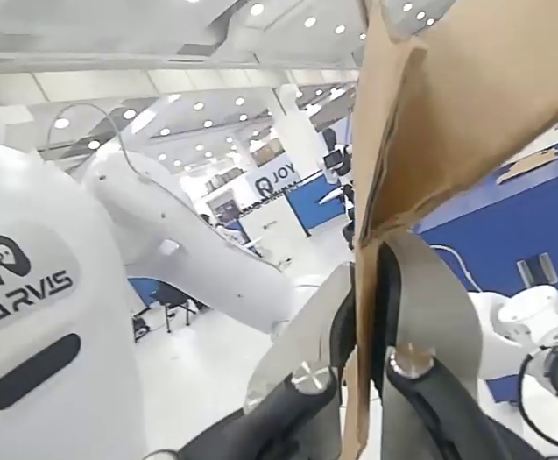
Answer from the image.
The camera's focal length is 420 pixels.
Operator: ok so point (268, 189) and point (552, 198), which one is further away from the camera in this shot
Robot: Point (268, 189).
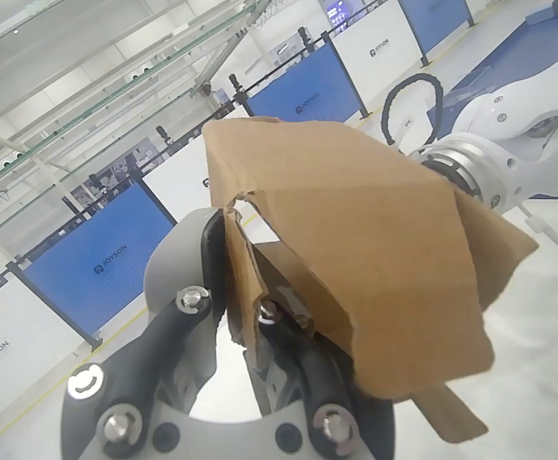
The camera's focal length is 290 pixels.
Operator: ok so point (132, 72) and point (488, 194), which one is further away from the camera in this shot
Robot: Point (132, 72).
